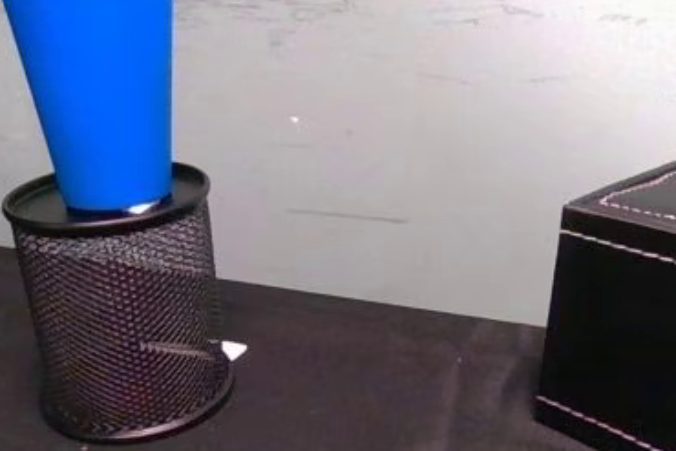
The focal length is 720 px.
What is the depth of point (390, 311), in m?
0.40
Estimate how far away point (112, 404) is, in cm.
29.7
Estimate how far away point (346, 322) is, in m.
0.39
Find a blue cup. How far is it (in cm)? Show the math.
Position in the image: (94, 39)
Endpoints: (31, 94), (170, 94)
Apparent size = 170 - 31 = 139 px
Real size ≈ 5.1 cm
Distance from the camera = focal length × real size / apparent size = 720 × 5.1 / 139 = 26.4 cm
